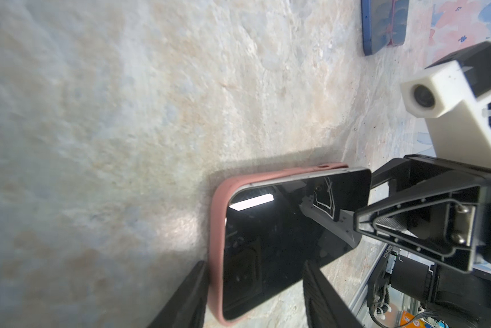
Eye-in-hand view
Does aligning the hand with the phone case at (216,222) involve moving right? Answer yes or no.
no

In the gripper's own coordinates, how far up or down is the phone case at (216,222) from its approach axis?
up 23 mm

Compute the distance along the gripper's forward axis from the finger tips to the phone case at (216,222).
8 mm

